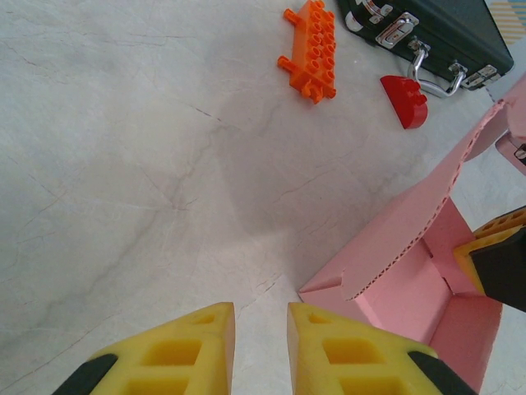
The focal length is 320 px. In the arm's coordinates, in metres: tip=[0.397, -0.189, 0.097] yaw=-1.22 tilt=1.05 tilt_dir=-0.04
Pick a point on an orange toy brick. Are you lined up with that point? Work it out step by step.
Orange toy brick: at (311, 66)
Going straight down, the gripper lands at: (172, 338)
Gap right in the picture ≈ 0.077 m
Gap up in the picture ≈ 0.195 m
Picture right, in the arm's axes = (cos(yaw), sin(yaw)) = (cos(-1.22), sin(-1.22)) = (0.344, -0.939)
Picture up, in the arm's axes = (-sin(yaw), cos(yaw)) = (0.939, 0.344)
Move = gap right × picture right + gap up × picture up = 0.077 × (0.344, -0.939) + 0.195 × (0.939, 0.344) = (0.210, -0.005) m
New position = tip + move = (0.397, -0.189) + (0.210, -0.005) = (0.607, -0.194) m
Distance to move = √(0.210² + (-0.005)²) = 0.210 m
Lined up (within 0.02 m)? 0.210 ≥ 0.02, so no
